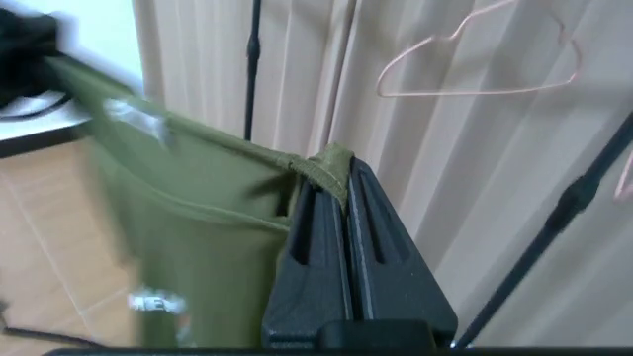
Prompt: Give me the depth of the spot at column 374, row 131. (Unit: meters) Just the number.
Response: 0.889

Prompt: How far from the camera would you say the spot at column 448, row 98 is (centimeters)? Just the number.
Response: 74.6

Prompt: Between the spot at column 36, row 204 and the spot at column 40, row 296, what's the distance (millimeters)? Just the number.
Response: 474

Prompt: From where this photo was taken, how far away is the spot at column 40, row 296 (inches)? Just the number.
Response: 39.1

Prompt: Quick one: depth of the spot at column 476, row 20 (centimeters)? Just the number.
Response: 64.5

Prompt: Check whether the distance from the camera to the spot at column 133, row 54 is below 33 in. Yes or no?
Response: No

